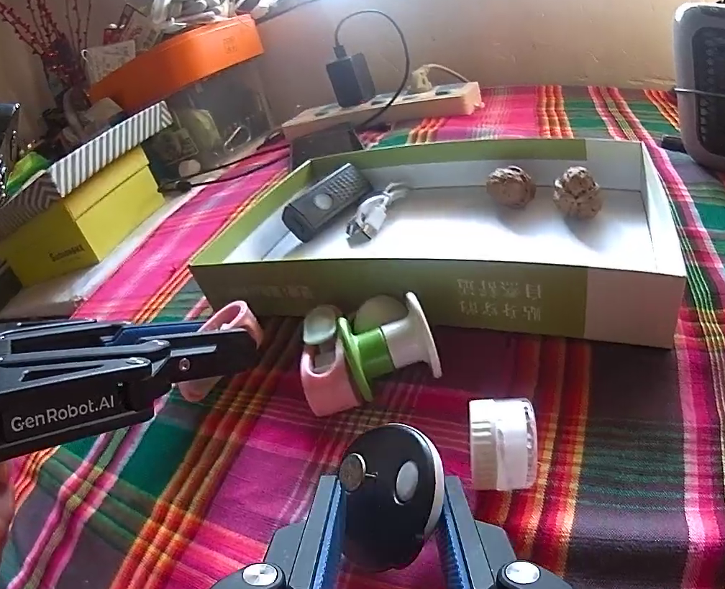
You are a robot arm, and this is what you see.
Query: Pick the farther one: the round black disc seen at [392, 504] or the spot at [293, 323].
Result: the spot at [293, 323]
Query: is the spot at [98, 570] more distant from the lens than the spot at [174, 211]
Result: no
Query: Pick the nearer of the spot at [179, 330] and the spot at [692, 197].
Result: the spot at [179, 330]
